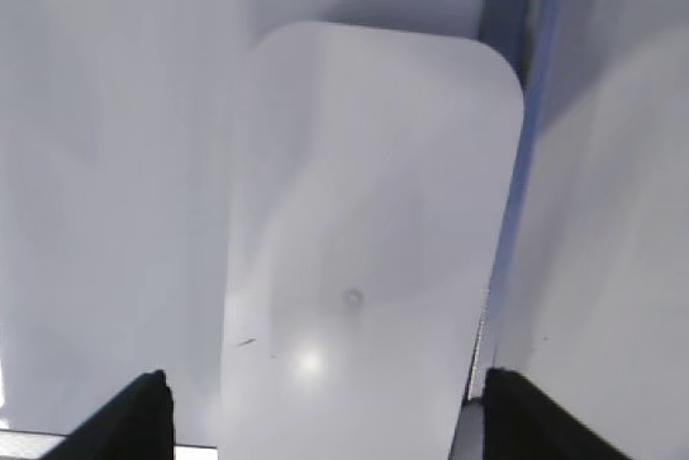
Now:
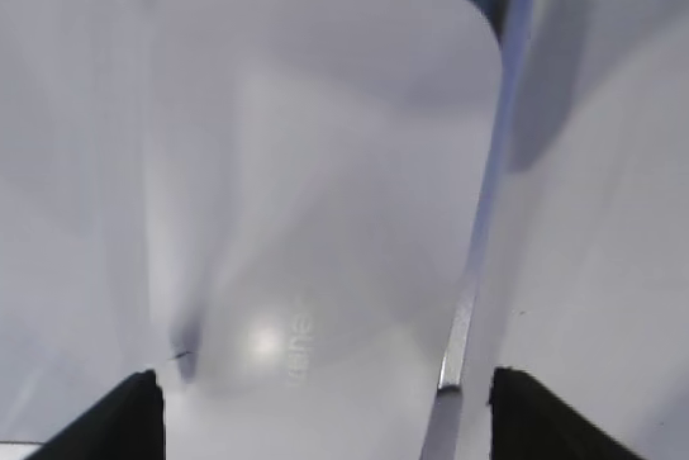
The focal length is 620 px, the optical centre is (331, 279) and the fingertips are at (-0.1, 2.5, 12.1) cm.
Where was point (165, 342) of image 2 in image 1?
[235, 329]
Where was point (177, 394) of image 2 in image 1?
[238, 381]
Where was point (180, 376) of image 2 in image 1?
[242, 364]
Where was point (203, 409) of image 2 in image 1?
[259, 398]
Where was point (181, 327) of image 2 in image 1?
[249, 316]
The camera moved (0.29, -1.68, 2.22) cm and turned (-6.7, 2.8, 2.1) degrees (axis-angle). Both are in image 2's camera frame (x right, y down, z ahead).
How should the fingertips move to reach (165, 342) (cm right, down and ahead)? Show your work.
Match in image 1: (235, 329)
Lens distortion: small
Corrected for the turn = (235, 329) rotated by (6.7, -2.8, -2.1) degrees = (205, 261)
Parallax in y = 261 - 342 = -81 px
Pixels from centre = 261 - 279 = -18 px
Depth = (focal length * move down - pixels from centre * move ahead) / parallax = (620 * (-1.68) - (-18) * 2.22) / (-81) = (-1041.6 - (-39.96)) / (-81) = -1001.64 / (-81) = 12.4 cm
Right of the camera = (x - centre x) * depth / focal length = (165 - 331) * 12.4 / 620 = -3.3 cm
Down from the camera = (y - centre y) * depth / focal length = (342 - 279) * 12.4 / 620 = 1.3 cm
From the fingertips = (right, down, depth) - fingertips = (-3.3, 1.3, 12.4) - (-0.1, 2.5, 12.1) = (-3.2, -1.2, 0.3) cm
Between the fingers? maybe
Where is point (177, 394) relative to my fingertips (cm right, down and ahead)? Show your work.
Match in image 1: (238, 381)
Lens distortion: small
Corrected for the turn = (238, 381) rotated by (6.7, -2.8, -2.1) degrees = (211, 312)
Parallax in y = 312 - 394 = -82 px
Pixels from centre = 312 - 279 = 33 px
Depth = (focal length * move down - pixels from centre * move ahead) / parallax = (620 * (-1.68) - 33 * 2.22) / (-82) = (-1041.6 - 73.26) / (-82) = -1114.86 / (-82) = 13.6 cm
Right of the camera = (x - centre x) * depth / focal length = (177 - 331) * 13.6 / 620 = -3.4 cm
Down from the camera = (y - centre y) * depth / focal length = (394 - 279) * 13.6 / 620 = 2.5 cm
From the fingertips = (right, down, depth) - fingertips = (-3.4, 2.5, 13.6) - (-0.1, 2.5, 12.1) = (-3.3, 0.0, 1.5) cm
Between the fingers? maybe
